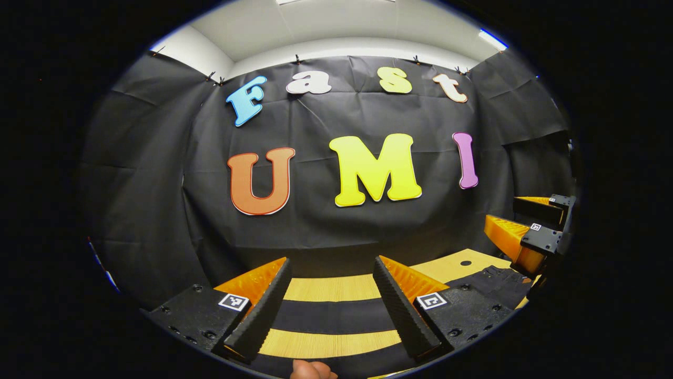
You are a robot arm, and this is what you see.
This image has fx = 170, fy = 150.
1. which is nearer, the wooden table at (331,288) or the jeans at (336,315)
The jeans is nearer.
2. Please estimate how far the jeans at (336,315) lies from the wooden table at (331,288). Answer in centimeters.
roughly 17.0 centimeters
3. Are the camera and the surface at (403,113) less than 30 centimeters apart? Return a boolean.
False
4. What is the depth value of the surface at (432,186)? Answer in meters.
Somewhere near 0.597 meters.
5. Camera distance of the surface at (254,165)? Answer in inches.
It's about 24.0 inches away.
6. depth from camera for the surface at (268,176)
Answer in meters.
The camera is 0.606 meters from the surface at (268,176).
